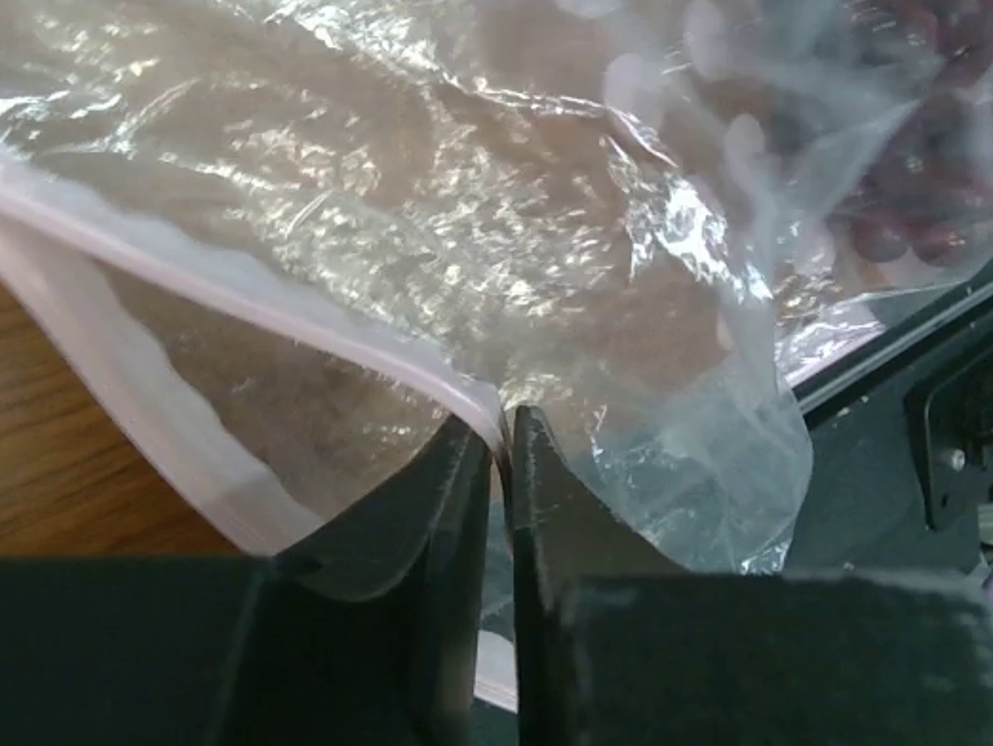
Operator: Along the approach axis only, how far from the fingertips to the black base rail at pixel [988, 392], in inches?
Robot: Approximately 4.8 in.
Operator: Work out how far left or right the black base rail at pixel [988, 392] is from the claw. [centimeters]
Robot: Right by 22.5 cm.
